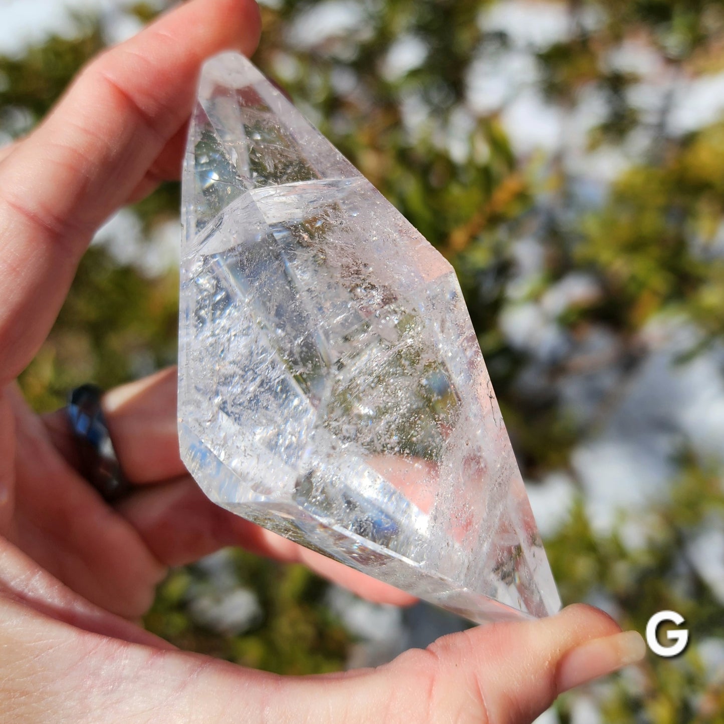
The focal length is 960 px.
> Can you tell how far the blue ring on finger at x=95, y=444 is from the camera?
18.4 cm
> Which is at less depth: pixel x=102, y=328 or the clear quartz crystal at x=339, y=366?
the clear quartz crystal at x=339, y=366
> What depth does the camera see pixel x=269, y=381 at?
13.8 cm
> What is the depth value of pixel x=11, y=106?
24.5 cm
